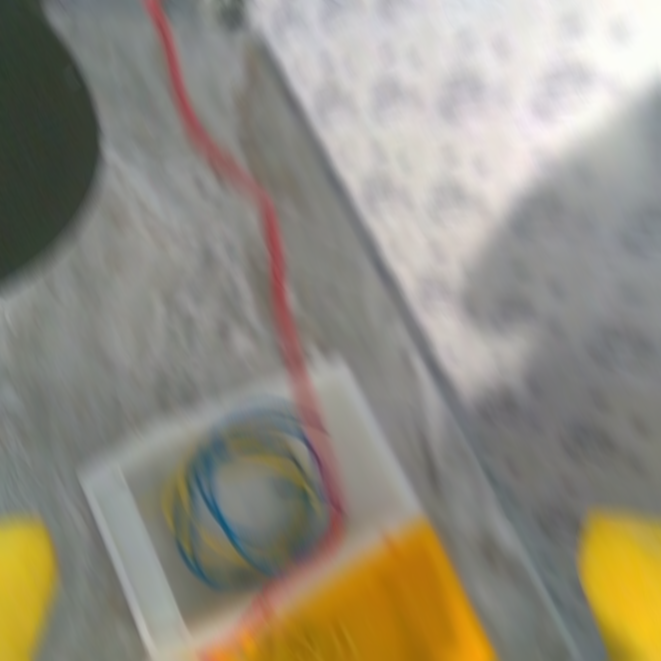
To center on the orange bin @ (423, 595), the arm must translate right.
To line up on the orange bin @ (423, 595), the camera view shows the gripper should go down.
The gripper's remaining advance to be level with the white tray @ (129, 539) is 17 centimetres.
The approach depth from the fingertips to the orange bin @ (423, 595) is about 19 centimetres.
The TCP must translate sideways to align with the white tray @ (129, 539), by 11 centimetres left.
